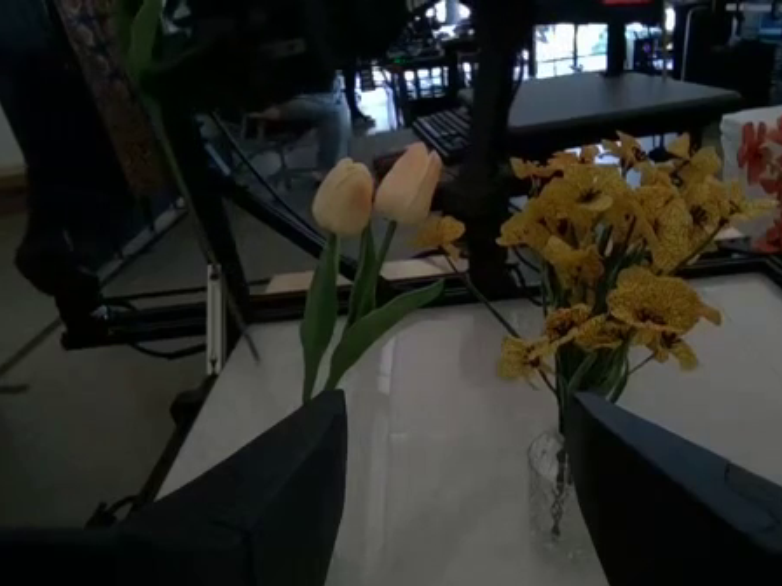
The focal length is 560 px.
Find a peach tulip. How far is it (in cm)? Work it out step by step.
Position in the image: (342, 199)
Endpoints: (331, 233), (361, 164)
Span in pixels = sqrt((361 - 331)^2 + (233 - 164)^2) = 75 px
Actual span ≈ 4.2 cm
Distance from the camera = focal length * actual span / span in pixels = 560 * 4.2 / 75 = 31.4 cm
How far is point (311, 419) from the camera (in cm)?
8.8
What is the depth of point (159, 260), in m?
3.422
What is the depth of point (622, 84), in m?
1.289
